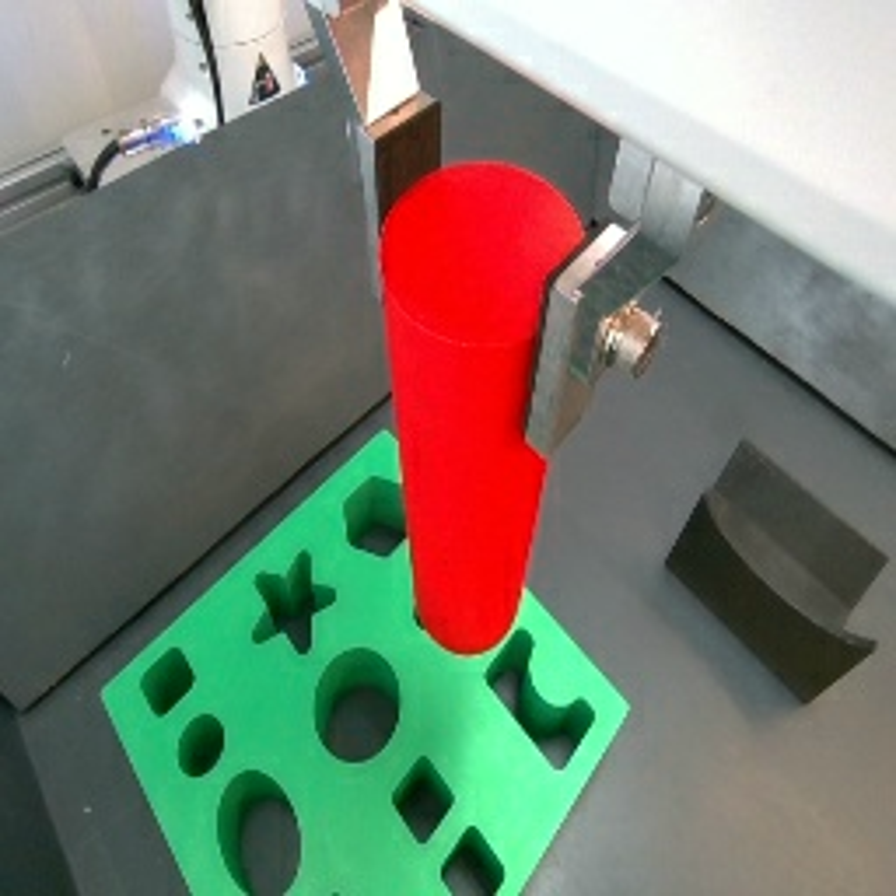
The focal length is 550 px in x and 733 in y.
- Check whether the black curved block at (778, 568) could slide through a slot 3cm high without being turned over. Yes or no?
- No.
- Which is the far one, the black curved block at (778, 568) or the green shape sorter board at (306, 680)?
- The black curved block.
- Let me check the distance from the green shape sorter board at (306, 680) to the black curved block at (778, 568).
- Approx. 36.8cm.
